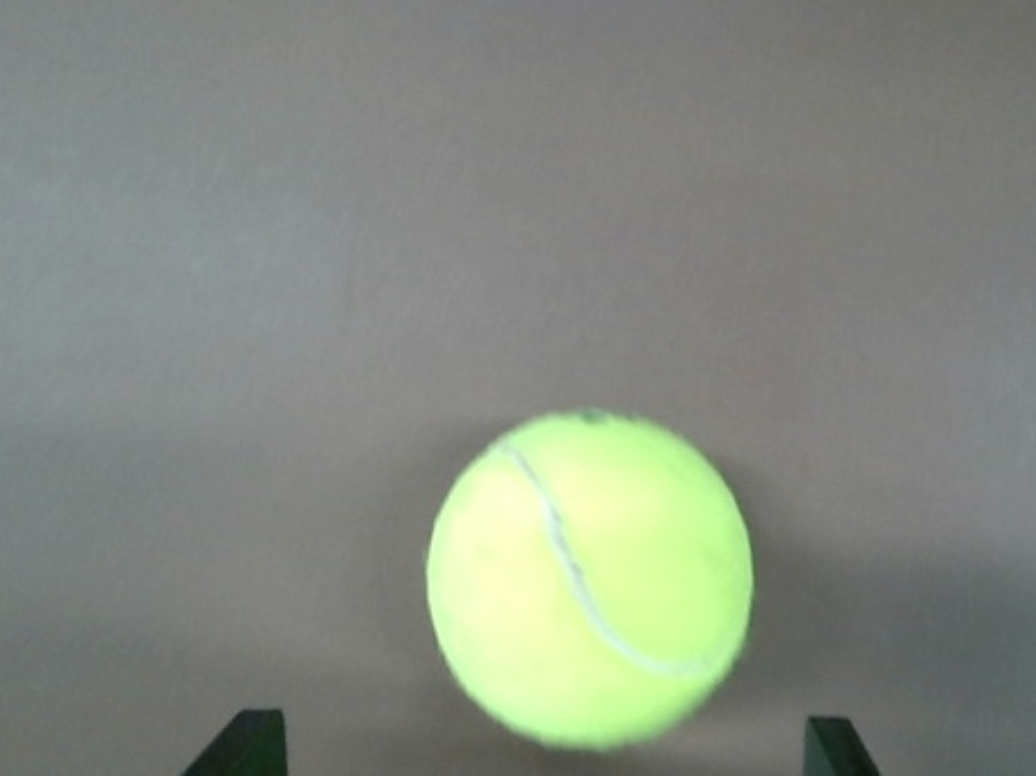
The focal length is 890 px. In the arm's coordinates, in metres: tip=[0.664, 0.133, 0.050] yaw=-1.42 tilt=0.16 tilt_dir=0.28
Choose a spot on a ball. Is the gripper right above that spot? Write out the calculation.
Ball: at (589, 580)
Going straight down, the gripper lands at: (556, 721)
Gap right in the picture ≈ 0.007 m
Gap up in the picture ≈ 0.028 m
Picture right, in the arm's axes = (cos(yaw), sin(yaw)) = (cos(-1.42), sin(-1.42)) = (0.150, -0.989)
Picture up, in the arm's axes = (-sin(yaw), cos(yaw)) = (0.989, 0.150)
Move = gap right × picture right + gap up × picture up = 0.007 × (0.150, -0.989) + 0.028 × (0.989, 0.150) = (0.029, -0.003) m
Goal = tip + move = (0.664, 0.133) + (0.029, -0.003) = (0.693, 0.130) m
Length of the move = √(0.029² + (-0.003)²) = 0.029 m
Lined up (within 0.02 m)? 0.029 ≥ 0.02, so no
